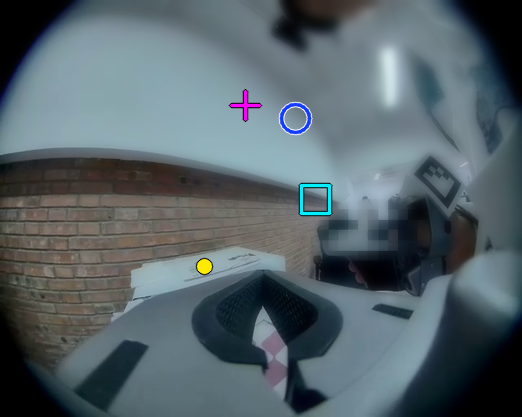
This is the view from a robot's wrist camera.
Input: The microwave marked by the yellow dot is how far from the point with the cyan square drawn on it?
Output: 6.0 feet
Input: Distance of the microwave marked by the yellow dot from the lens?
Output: 1.1 feet
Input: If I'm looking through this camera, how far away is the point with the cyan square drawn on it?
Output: 6.0 feet
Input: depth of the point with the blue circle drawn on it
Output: 4.6 feet
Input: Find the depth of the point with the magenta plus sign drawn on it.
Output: 2.5 feet
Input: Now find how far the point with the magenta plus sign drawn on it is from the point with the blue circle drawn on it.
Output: 3.2 feet
